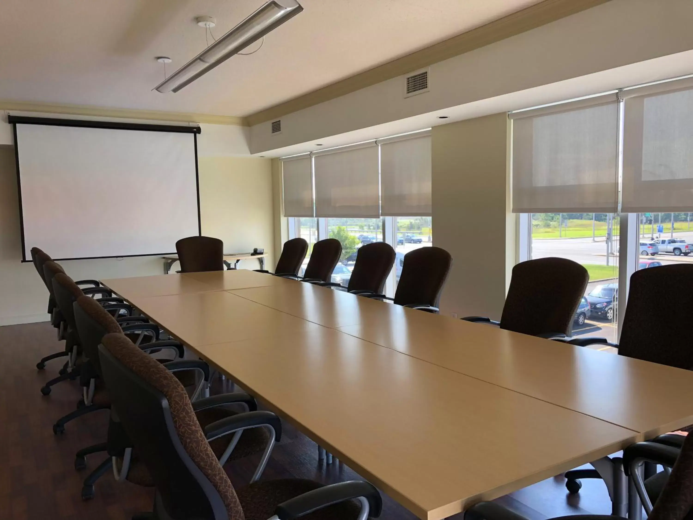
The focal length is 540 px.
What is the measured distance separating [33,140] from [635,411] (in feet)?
23.0

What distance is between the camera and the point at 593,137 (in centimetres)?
426

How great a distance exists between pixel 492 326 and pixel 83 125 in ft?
19.7

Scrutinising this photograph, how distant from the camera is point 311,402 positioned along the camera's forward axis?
1.74m

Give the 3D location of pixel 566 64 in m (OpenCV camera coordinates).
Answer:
(1.49, -1.32, 3.66)

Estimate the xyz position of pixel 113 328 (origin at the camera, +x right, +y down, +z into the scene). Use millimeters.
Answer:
(-720, 210, 1675)

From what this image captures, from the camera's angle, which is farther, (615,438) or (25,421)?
(25,421)

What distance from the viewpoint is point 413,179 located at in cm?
602

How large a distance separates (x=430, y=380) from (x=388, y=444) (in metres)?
0.55

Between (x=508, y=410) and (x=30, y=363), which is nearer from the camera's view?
(x=508, y=410)

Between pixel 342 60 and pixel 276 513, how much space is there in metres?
4.42

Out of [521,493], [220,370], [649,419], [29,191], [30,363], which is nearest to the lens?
[649,419]

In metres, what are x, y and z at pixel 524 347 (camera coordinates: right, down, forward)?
(0.78, 0.38, 2.37)

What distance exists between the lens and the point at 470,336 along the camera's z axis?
2.60 metres

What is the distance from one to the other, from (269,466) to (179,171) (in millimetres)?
5414

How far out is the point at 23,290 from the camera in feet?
22.7

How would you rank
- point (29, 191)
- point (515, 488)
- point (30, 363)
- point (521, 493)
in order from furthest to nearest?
point (29, 191), point (30, 363), point (521, 493), point (515, 488)

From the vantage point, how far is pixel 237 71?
208 inches

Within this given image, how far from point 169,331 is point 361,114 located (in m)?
3.54

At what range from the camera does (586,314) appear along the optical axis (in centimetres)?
459

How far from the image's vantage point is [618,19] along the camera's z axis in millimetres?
3350

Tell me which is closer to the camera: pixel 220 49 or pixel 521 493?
pixel 521 493

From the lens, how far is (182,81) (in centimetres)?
492
